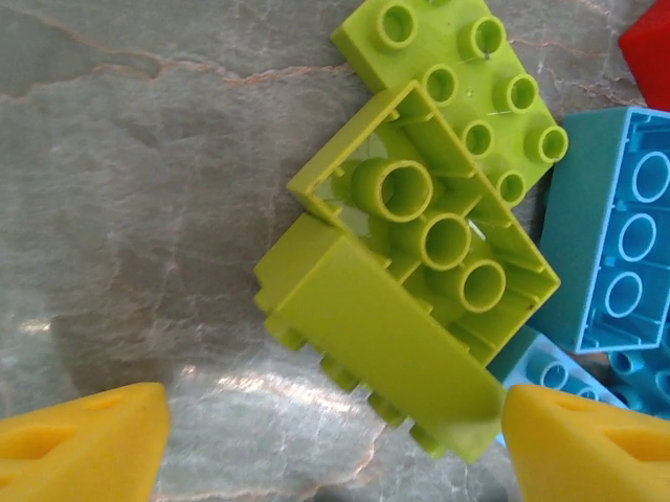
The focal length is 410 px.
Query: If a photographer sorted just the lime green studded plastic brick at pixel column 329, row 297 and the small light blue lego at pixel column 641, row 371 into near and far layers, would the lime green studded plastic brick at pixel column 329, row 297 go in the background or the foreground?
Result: the foreground
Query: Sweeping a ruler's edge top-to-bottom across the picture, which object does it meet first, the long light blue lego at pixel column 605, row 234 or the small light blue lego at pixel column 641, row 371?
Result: the long light blue lego
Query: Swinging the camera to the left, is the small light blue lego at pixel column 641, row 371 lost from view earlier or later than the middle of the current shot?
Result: earlier
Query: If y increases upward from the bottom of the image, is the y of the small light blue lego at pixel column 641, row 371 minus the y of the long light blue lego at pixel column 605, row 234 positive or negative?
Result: negative
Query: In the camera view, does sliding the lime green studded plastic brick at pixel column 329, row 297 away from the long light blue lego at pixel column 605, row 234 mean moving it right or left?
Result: left
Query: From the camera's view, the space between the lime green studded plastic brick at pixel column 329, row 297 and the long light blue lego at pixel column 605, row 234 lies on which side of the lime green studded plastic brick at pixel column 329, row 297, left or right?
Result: right
